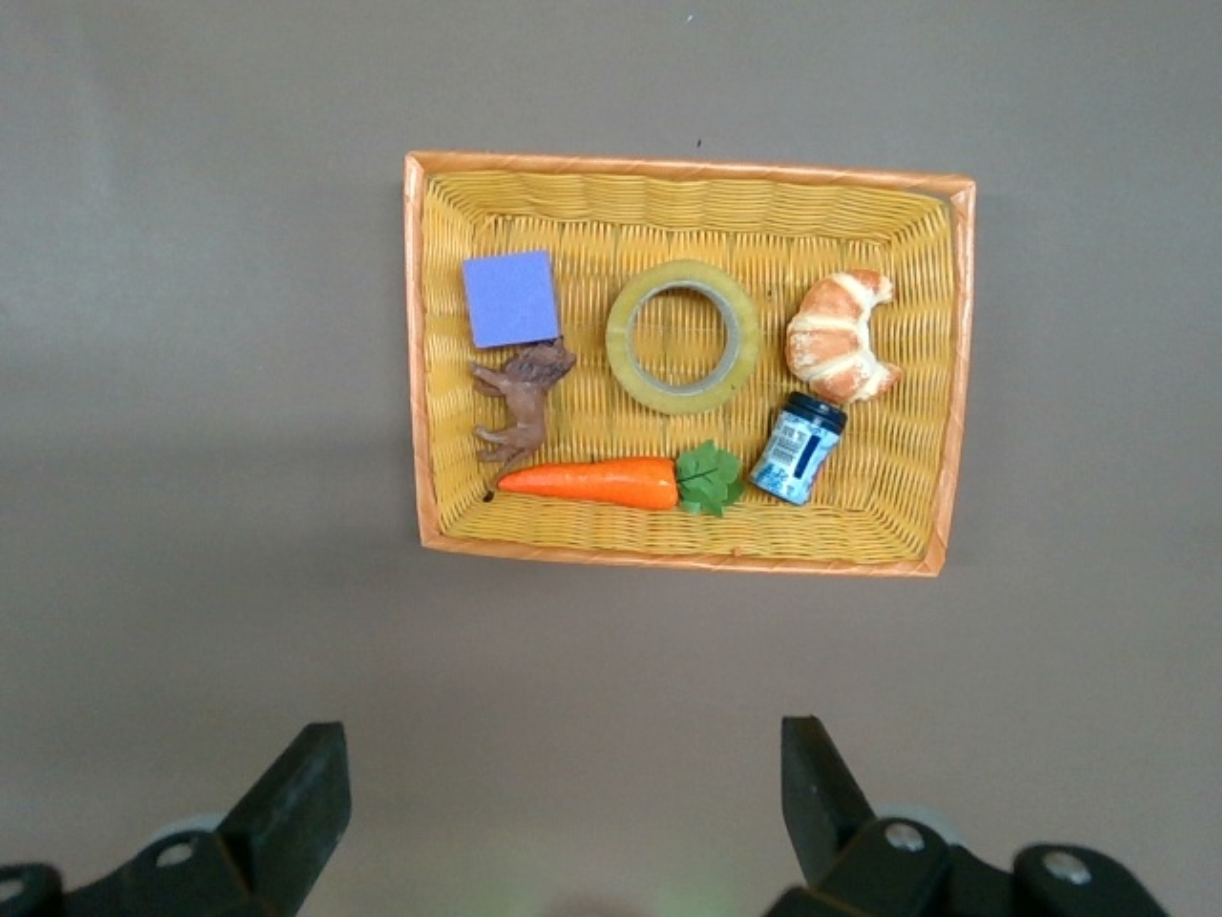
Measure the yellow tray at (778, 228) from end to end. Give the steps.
True size ≈ 39.6 cm
Opposite edges: (409, 354), (967, 375)
Size in pixels = sqrt((967 - 409)^2 + (375 - 354)^2) = 558 px
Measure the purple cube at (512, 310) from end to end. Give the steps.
True size ≈ 6.0 cm
Opposite edges: (504, 255), (517, 342)
Size in pixels = sqrt((517 - 504)^2 + (342 - 255)^2) = 88 px
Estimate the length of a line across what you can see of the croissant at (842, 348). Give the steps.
True size ≈ 9.4 cm
Opposite edges: (835, 273), (847, 401)
Size in pixels = sqrt((847 - 835)^2 + (401 - 273)^2) = 129 px
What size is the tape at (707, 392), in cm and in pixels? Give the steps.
True size ≈ 11.0 cm
Opposite edges: (628, 391), (736, 283)
Size in pixels = sqrt((736 - 628)^2 + (391 - 283)^2) = 153 px
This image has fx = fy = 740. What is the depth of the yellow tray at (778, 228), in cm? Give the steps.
Distance from the camera = focal length * true size / size in pixels = 740 * 39.6 / 558 = 52.5 cm
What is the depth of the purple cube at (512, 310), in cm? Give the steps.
Distance from the camera = focal length * true size / size in pixels = 740 * 6.0 / 88 = 50.5 cm
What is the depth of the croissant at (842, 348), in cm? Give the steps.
Distance from the camera = focal length * true size / size in pixels = 740 * 9.4 / 129 = 53.9 cm
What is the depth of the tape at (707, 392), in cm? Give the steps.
Distance from the camera = focal length * true size / size in pixels = 740 * 11.0 / 153 = 53.2 cm
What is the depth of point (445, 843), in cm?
65.7
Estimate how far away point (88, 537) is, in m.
0.617
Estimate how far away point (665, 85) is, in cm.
55.3
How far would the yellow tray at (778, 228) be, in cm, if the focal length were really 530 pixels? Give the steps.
Distance from the camera = focal length * true size / size in pixels = 530 * 39.6 / 558 = 37.6 cm
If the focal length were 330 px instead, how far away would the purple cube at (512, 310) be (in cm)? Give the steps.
Distance from the camera = focal length * true size / size in pixels = 330 * 6.0 / 88 = 22.5 cm
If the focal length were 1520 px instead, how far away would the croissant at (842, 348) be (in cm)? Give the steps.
Distance from the camera = focal length * true size / size in pixels = 1520 * 9.4 / 129 = 110.8 cm
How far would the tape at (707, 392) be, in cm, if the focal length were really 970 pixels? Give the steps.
Distance from the camera = focal length * true size / size in pixels = 970 * 11.0 / 153 = 69.7 cm
